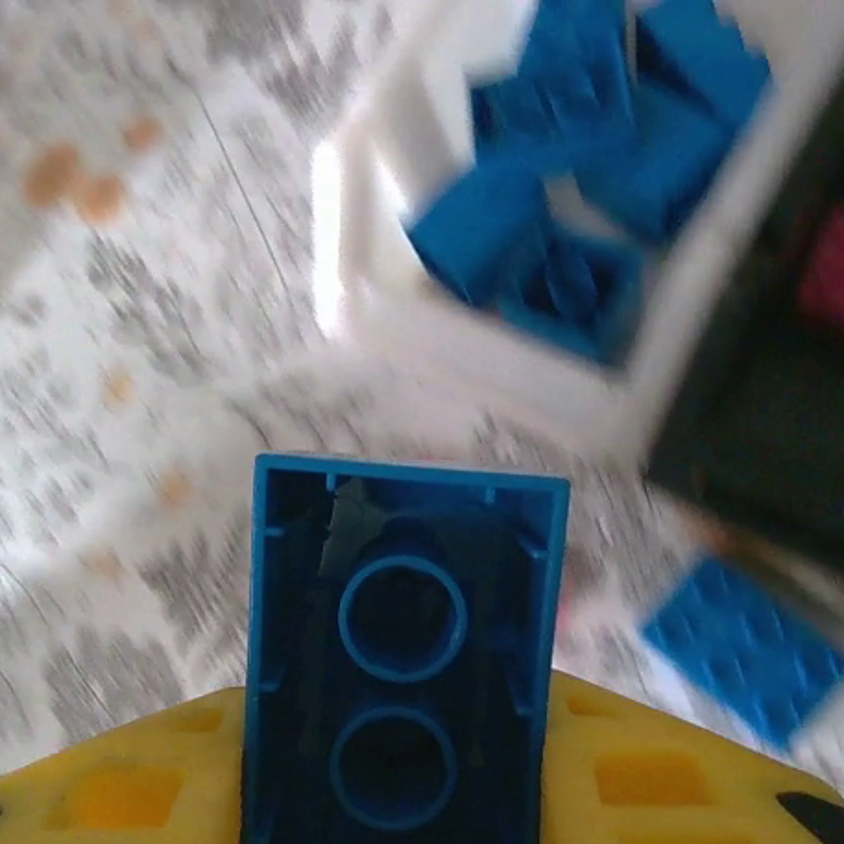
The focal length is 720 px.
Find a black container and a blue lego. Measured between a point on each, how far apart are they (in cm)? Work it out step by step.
Black container: at (815, 442), depth ≈ 21.9 cm
Blue lego: at (403, 582), depth ≈ 8.2 cm
Gap across the image ≈ 13.3 cm
Depth gap = 21.9 - 8.2 = 13.7 cm
Total distance = √(gap across the image² + depth gap²) = √(13.3² + 13.7²) = 19.1 cm
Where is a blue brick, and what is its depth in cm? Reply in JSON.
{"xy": [651, 185], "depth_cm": 22.5}
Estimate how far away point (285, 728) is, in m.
0.077
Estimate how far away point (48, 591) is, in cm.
30.5
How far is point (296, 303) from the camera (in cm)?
30.1
